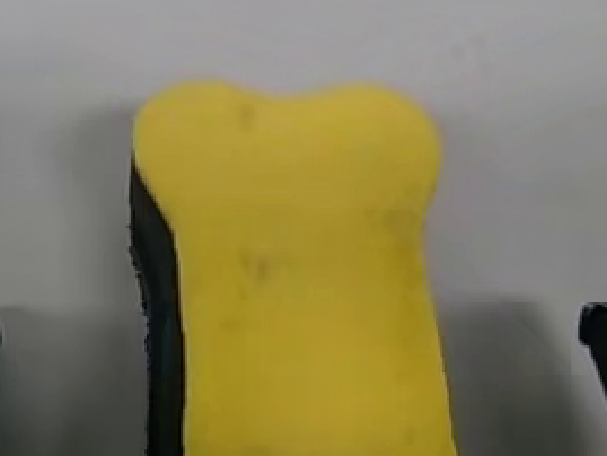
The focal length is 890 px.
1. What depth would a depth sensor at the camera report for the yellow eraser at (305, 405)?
8.5 centimeters
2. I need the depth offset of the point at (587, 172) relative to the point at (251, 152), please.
2.7 centimeters
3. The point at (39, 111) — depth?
11.6 centimeters
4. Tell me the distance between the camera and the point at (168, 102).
9.9 centimeters
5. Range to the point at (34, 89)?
11.7 centimeters
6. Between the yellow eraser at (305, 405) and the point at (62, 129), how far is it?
5.3 centimeters
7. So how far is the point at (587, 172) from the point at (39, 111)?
7.4 centimeters
